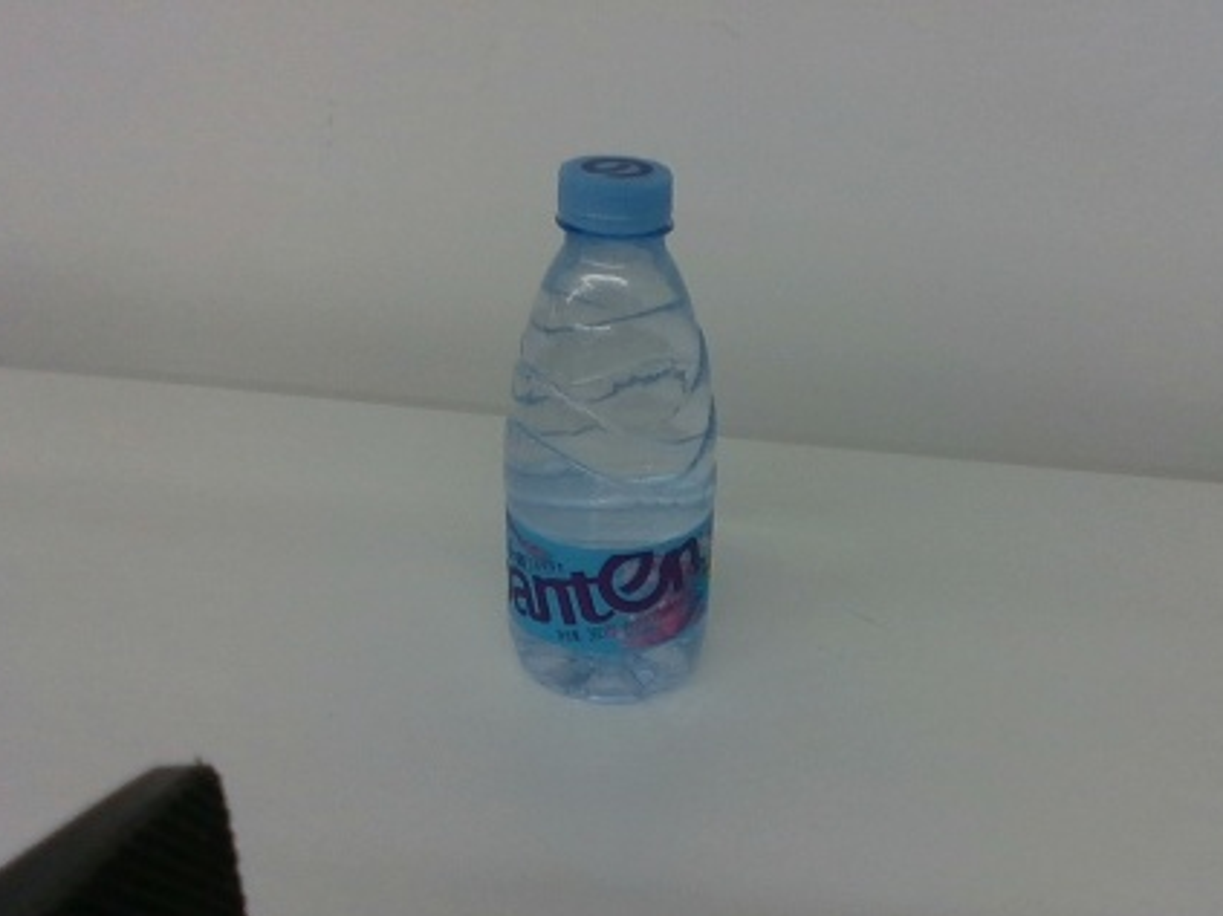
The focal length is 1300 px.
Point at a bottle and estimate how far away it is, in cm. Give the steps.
Position in the image: (608, 434)
Edge pixels: (611, 157), (611, 700)
Size in the image = 700 - 157 = 543 px
True size ≈ 16.2 cm
Distance = focal length × true size / size in the image = 1300 × 16.2 / 543 = 38.8 cm
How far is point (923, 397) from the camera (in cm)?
62.6
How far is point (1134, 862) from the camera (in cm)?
36.7
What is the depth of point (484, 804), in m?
0.368
